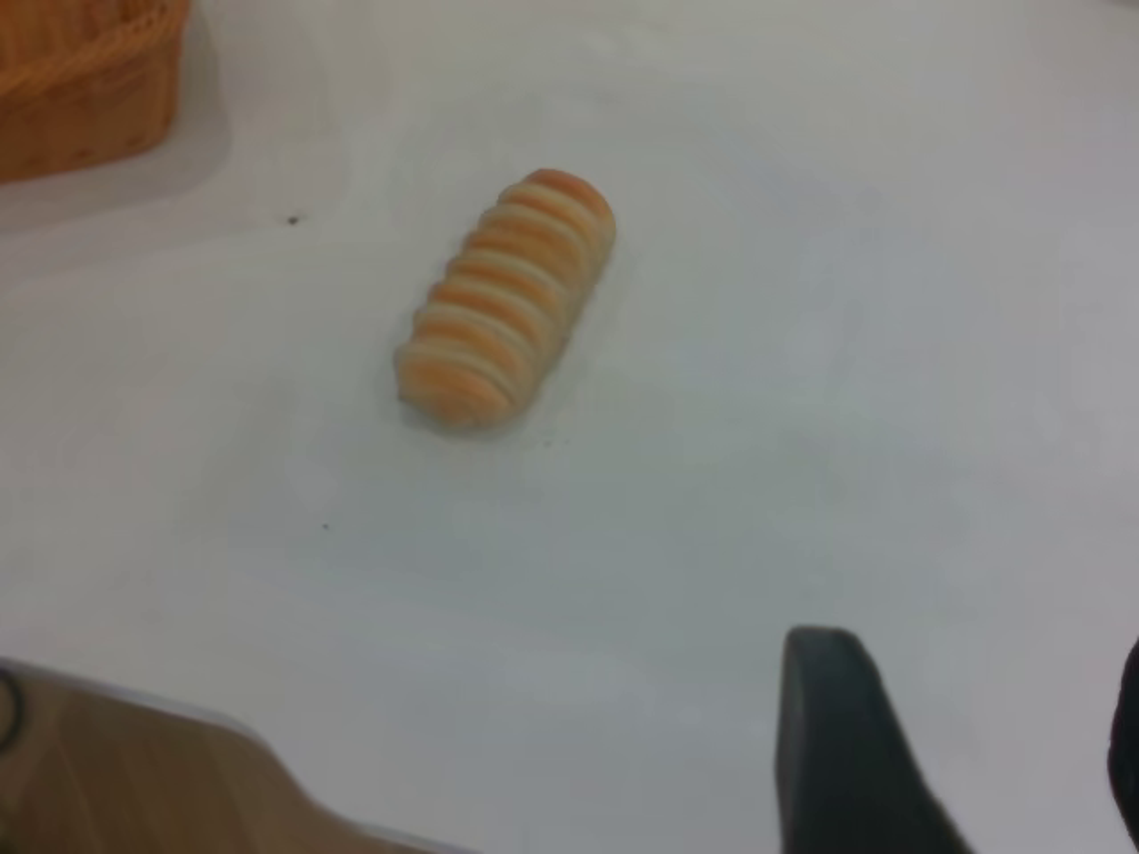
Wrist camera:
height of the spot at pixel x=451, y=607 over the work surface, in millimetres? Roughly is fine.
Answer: 0 mm.
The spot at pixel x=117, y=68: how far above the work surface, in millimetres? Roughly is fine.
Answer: 75 mm.
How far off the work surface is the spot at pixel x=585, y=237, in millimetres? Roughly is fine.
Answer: 37 mm.
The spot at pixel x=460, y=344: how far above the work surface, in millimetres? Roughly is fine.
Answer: 41 mm.
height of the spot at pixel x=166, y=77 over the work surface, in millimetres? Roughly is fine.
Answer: 53 mm.
